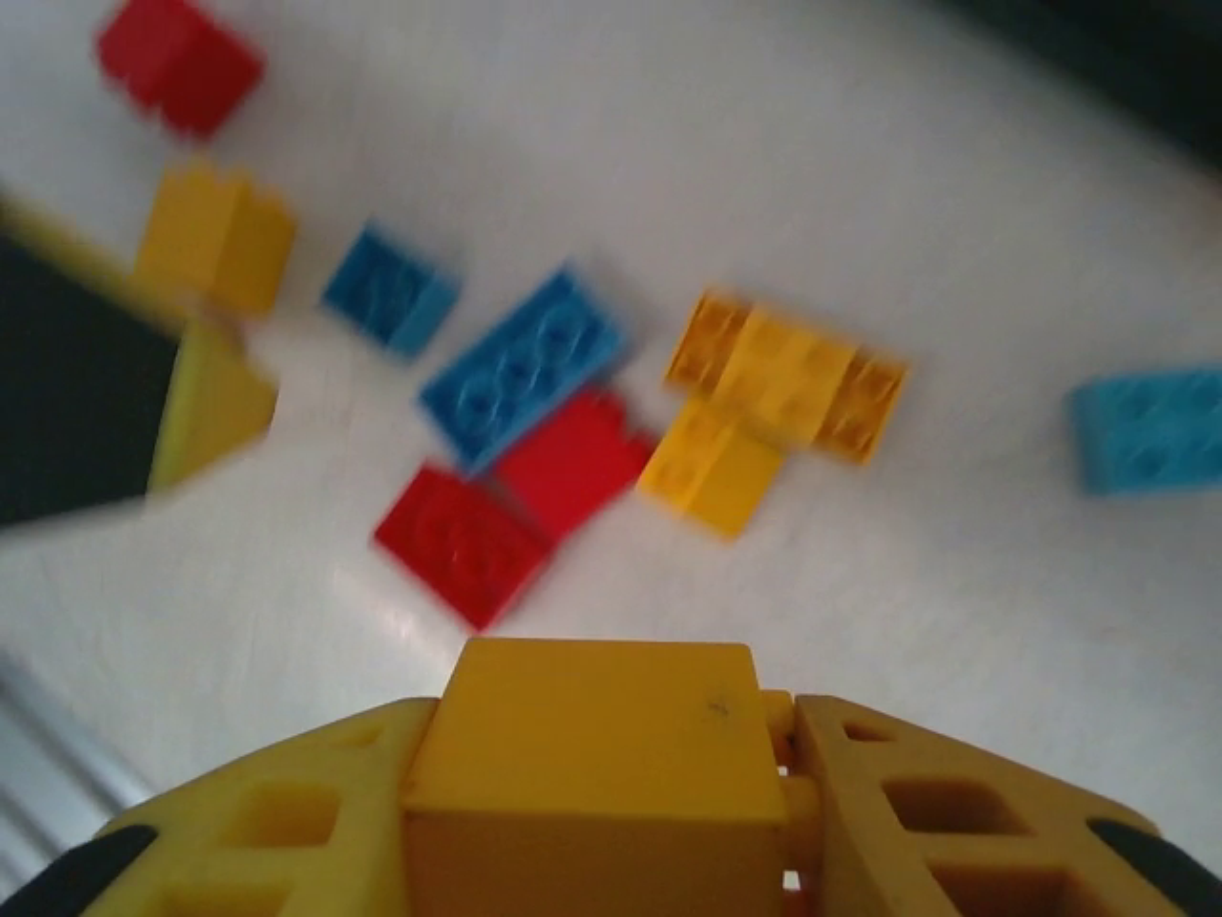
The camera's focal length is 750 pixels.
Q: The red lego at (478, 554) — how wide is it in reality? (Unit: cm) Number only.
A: 3.2
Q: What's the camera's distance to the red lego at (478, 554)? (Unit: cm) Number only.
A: 22.8
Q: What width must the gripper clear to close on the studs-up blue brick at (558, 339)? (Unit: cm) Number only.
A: 3.2
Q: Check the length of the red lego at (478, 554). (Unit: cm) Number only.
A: 4.8
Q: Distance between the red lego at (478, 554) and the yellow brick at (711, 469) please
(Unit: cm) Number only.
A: 7.6
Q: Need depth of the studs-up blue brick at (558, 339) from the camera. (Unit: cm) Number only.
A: 23.1
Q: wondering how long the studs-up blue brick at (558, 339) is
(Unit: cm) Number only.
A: 6.2
